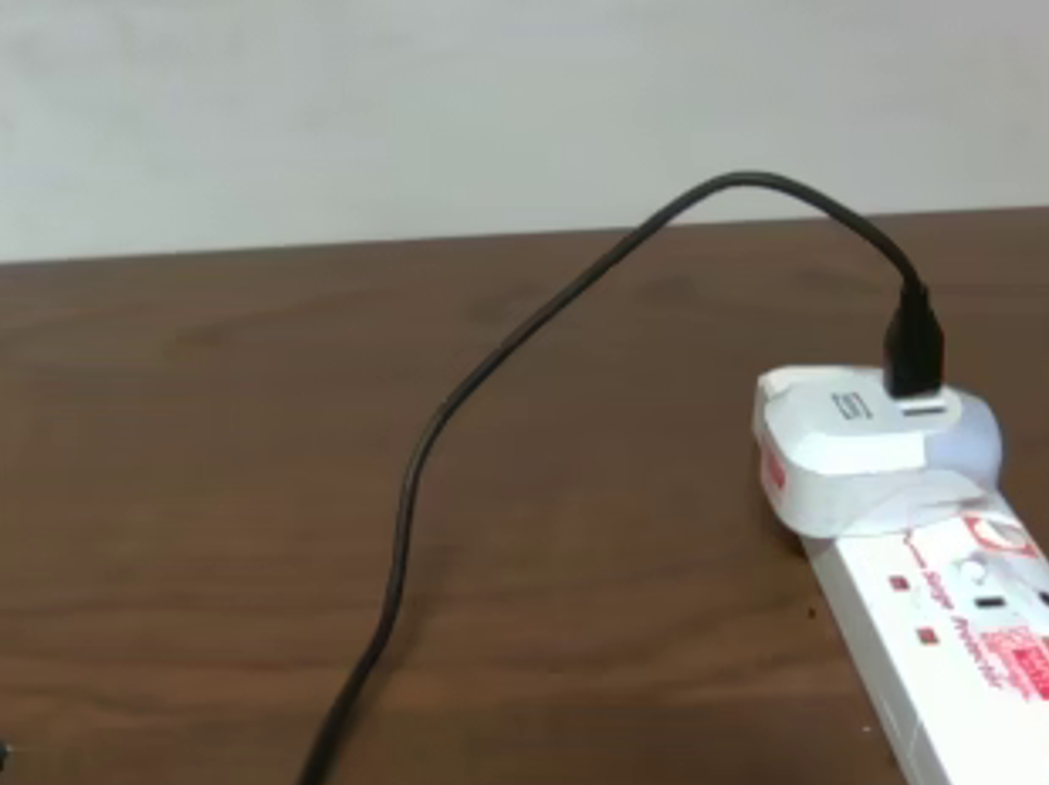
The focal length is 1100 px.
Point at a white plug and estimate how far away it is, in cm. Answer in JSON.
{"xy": [979, 651], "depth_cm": 28.7}
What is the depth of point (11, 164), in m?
0.59
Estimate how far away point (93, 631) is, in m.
0.36
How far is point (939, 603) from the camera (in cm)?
30.3
